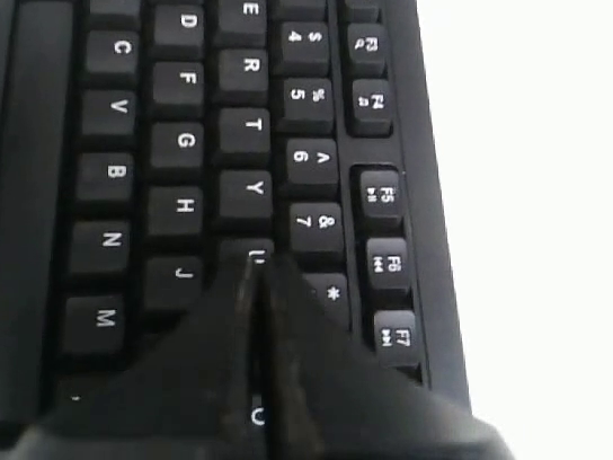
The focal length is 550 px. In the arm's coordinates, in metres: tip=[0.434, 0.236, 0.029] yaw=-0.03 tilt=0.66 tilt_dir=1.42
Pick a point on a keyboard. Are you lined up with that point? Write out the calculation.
Keyboard: pixel (178, 96)
Where the gripper would land if it went straight down: (247, 324)
Offset right in the image ~ -0.021 m
Offset up in the image ~ 0.063 m
Image right, in the arm's axes = (cos(yaw), sin(yaw)) = (cos(-0.03), sin(-0.03)) = (1.000, -0.030)
Image up, in the arm's axes = (-sin(yaw), cos(yaw)) = (0.030, 1.000)
Move = offset right * image right + offset up * image up = -0.021 * (1.000, -0.030) + 0.063 * (0.030, 1.000) = (-0.019, 0.064) m
Goal = tip + move = (0.434, 0.236) + (-0.019, 0.064) = (0.415, 0.300) m
Distance to move = sqrt((-0.019)**2 + 0.064**2) = 0.067 m
Lined up (within 0.02 m)? 0.067 >= 0.02, so no
